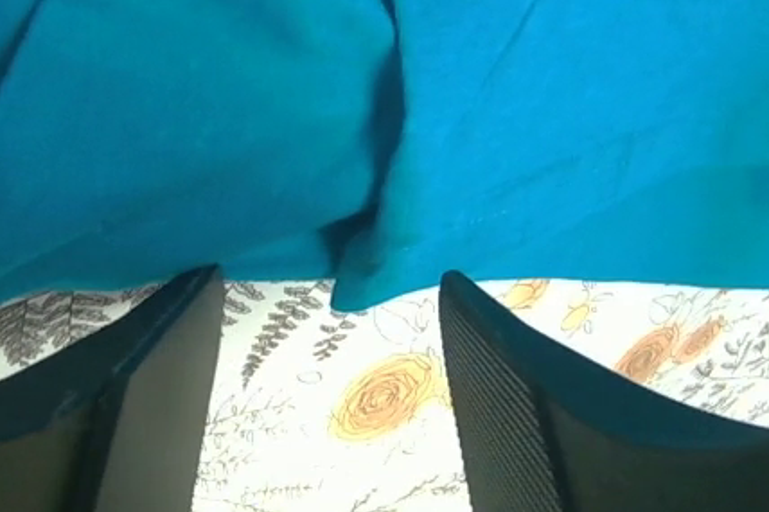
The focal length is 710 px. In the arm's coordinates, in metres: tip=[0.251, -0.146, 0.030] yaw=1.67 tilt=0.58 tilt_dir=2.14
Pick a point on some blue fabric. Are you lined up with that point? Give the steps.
Blue fabric: at (374, 24)
Going straight down, the gripper lands at: (303, 256)
Gap right in the picture: about 0.012 m
Gap up in the picture: about 0.053 m
Picture right, in the arm's axes = (cos(yaw), sin(yaw)) = (cos(1.67), sin(1.67)) = (-0.099, 0.995)
Picture up, in the arm's axes = (-sin(yaw), cos(yaw)) = (-0.995, -0.099)
Move = gap right * picture right + gap up * picture up = 0.012 * (-0.099, 0.995) + 0.053 * (-0.995, -0.099) = (-0.054, 0.007) m
Goal = tip + move = (0.251, -0.146) + (-0.054, 0.007) = (0.197, -0.139) m
Length of the move = sqrt((-0.054)^2 + 0.007^2) = 0.054 m
Lined up (within 0.02 m)? 0.054 >= 0.02, so no
